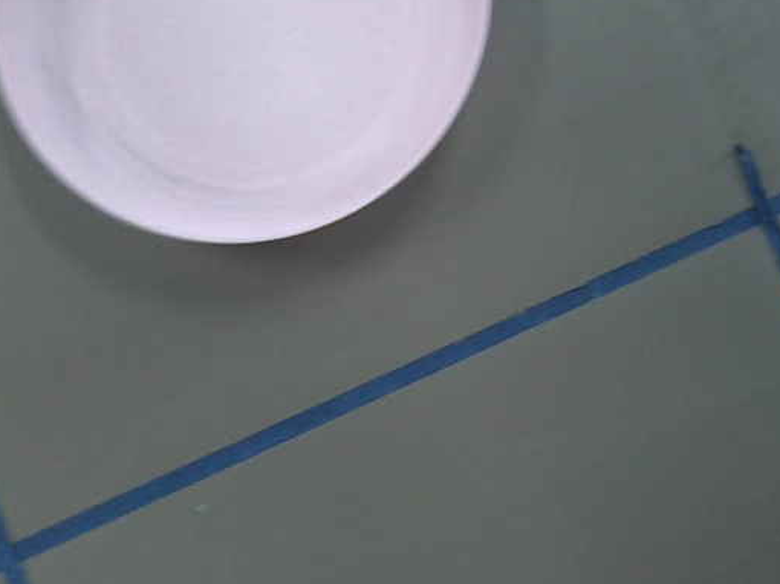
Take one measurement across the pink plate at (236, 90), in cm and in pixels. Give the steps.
True size ≈ 21.9 cm
Edges: (5, 104), (462, 104)
Size in the image = 462 - 5 = 457 px
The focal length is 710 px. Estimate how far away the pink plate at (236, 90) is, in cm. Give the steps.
Depth = focal length * true size / size in the image = 710 * 21.9 / 457 = 34.0 cm
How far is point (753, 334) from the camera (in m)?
0.369
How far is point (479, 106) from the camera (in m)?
0.367
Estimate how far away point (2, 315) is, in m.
0.360
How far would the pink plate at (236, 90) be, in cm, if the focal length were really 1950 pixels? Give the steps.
Depth = focal length * true size / size in the image = 1950 * 21.9 / 457 = 93.4 cm
